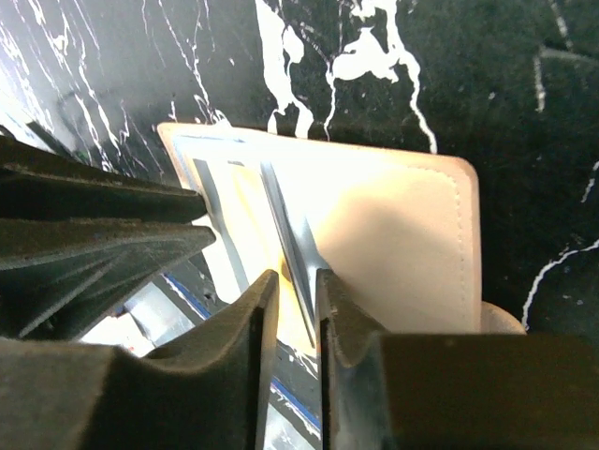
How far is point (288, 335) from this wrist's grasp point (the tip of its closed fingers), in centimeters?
6.3

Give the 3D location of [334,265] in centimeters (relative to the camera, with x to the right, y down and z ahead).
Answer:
(1.2, 1.4, 13.6)

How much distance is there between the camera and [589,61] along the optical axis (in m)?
0.063

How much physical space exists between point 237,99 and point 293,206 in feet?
0.137

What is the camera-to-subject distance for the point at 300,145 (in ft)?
0.406

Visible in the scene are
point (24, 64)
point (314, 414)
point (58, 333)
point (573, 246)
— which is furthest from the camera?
point (24, 64)

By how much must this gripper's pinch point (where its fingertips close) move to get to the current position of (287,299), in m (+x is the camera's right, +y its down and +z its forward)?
(-0.003, 0.013, 0.025)

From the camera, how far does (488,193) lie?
0.089 metres

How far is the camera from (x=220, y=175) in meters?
0.170

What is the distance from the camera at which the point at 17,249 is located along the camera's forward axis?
0.411 ft

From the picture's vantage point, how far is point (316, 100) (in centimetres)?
11.3

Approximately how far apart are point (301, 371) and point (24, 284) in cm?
16.1

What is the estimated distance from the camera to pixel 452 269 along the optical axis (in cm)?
10.0

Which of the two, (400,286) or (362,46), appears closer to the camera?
(362,46)

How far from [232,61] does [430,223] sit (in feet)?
0.268

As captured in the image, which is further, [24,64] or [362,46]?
[24,64]

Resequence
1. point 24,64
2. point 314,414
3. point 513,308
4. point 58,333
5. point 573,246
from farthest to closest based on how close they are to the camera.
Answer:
point 24,64
point 314,414
point 58,333
point 513,308
point 573,246

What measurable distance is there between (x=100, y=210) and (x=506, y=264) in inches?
5.85

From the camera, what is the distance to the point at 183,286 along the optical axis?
0.355 m

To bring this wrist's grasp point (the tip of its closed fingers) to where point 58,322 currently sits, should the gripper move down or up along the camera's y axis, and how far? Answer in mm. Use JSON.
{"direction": "down", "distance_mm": 21}

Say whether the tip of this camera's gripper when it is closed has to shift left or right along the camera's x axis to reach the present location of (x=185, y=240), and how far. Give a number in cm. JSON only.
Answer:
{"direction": "left", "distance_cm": 4.6}

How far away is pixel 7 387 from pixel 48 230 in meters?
0.120

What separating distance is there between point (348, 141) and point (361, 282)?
0.045 meters

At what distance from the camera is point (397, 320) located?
0.405 ft

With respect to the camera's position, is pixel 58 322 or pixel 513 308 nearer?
pixel 513 308

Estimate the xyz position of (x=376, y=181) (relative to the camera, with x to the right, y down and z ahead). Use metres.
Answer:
(0.020, -0.011, 0.106)

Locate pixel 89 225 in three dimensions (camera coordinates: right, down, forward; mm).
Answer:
(-74, 0, 145)
